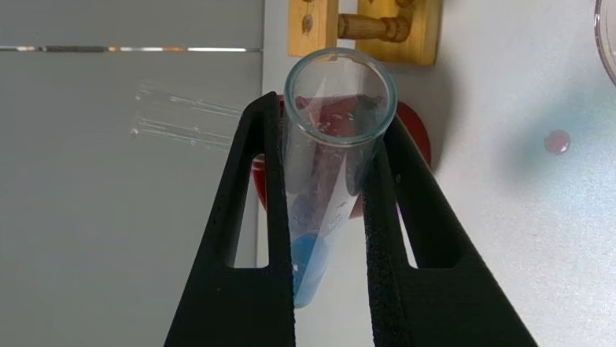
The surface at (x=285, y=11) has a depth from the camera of 447 mm.
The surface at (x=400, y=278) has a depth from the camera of 82 mm.
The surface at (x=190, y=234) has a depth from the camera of 504 mm.
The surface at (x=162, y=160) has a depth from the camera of 464 mm.
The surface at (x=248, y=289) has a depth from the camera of 80 mm.
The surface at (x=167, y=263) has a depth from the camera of 498 mm.
